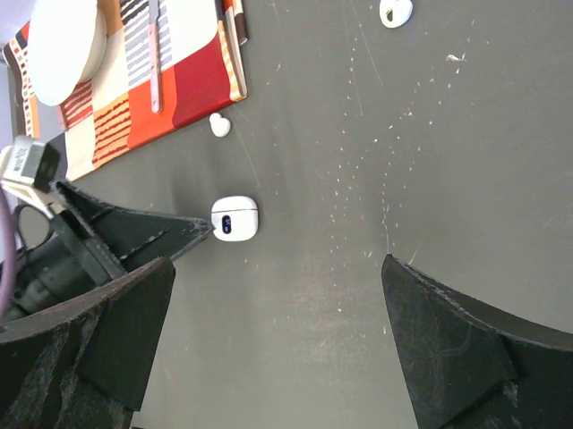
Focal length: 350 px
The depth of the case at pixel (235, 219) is 34.3 centimeters.
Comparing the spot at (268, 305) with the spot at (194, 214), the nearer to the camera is the spot at (268, 305).
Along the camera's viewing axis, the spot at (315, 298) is 32.0 centimeters out.
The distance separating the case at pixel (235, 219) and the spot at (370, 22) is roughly 21.1 centimeters.
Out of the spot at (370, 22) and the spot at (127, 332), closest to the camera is the spot at (127, 332).
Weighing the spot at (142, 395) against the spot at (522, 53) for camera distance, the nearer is the spot at (142, 395).
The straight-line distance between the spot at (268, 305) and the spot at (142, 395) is 23.5 centimeters.
